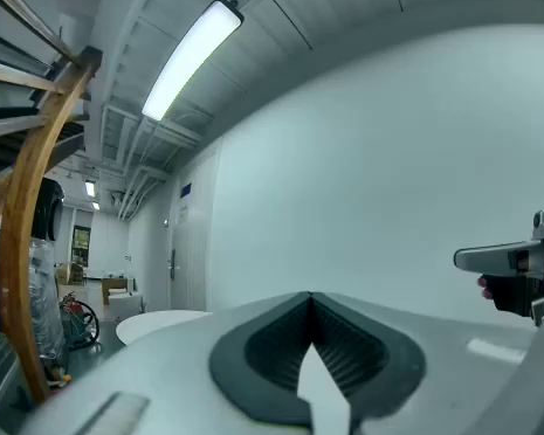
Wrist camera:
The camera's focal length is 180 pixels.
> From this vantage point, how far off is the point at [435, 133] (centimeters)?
around 42 centimeters
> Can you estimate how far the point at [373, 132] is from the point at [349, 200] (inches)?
around 12 inches
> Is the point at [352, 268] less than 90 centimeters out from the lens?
yes
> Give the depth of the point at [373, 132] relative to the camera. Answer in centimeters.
around 58 centimeters
